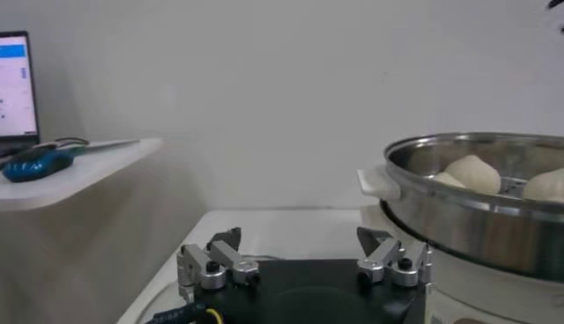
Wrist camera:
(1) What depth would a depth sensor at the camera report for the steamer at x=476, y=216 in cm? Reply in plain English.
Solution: Along the camera's viewing axis, the steamer at x=476, y=216 is 26.4 centimeters out.
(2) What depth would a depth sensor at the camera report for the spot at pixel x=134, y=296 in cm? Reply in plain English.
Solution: Along the camera's viewing axis, the spot at pixel x=134, y=296 is 88.2 centimeters out.
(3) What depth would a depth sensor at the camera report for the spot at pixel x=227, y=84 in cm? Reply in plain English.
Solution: Along the camera's viewing axis, the spot at pixel x=227, y=84 is 67.7 centimeters out.
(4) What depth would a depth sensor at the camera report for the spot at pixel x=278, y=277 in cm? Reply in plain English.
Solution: Along the camera's viewing axis, the spot at pixel x=278, y=277 is 15.8 centimeters out.
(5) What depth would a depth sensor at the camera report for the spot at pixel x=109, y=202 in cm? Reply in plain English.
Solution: Along the camera's viewing axis, the spot at pixel x=109, y=202 is 79.4 centimeters out.
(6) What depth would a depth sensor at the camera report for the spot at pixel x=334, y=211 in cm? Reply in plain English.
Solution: Along the camera's viewing axis, the spot at pixel x=334, y=211 is 72.0 centimeters out.
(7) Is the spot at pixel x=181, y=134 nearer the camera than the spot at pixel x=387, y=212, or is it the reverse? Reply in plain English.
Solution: Of the spot at pixel x=181, y=134 and the spot at pixel x=387, y=212, the camera is closer to the spot at pixel x=387, y=212.
